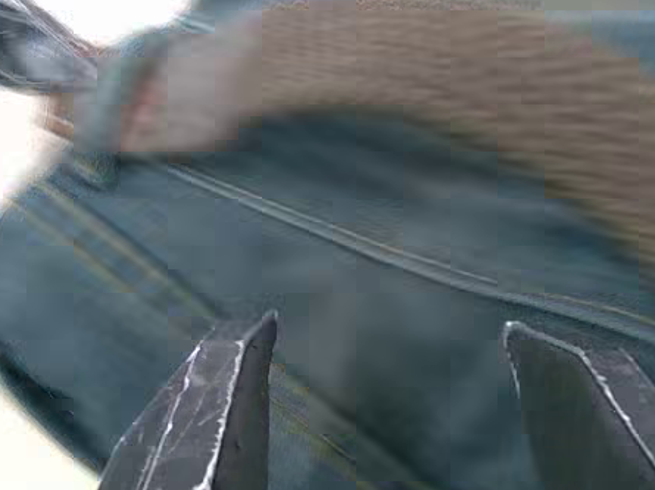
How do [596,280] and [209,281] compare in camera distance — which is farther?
[209,281]

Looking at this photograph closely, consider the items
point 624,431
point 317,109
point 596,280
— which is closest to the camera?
point 624,431

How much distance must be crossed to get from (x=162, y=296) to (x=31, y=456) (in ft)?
0.169

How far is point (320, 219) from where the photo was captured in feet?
0.469

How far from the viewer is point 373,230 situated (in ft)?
0.443

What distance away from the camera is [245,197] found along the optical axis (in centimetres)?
15.5

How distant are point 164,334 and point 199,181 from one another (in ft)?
0.145

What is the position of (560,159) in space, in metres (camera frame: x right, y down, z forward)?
(0.044, -0.016, 0.109)

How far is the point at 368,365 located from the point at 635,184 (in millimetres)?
63

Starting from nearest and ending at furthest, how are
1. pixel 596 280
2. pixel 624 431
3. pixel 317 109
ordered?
pixel 624 431
pixel 596 280
pixel 317 109

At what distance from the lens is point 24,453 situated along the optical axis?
147 millimetres

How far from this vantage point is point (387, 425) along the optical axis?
113 mm

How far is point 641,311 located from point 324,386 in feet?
0.221

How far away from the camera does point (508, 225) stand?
4.78 inches

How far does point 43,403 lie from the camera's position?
148 millimetres

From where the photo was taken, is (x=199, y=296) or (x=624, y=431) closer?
(x=624, y=431)

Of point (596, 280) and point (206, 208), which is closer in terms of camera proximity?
point (596, 280)

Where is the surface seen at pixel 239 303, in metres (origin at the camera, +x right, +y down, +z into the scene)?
(-0.021, 0.014, 0.141)

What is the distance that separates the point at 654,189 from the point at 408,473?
0.229ft

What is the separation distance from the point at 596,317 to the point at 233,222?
9.1 cm

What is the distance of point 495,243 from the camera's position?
0.121 m

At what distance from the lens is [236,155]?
0.517 feet

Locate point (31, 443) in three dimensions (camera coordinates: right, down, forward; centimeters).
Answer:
(-7.5, 5.1, 14.8)
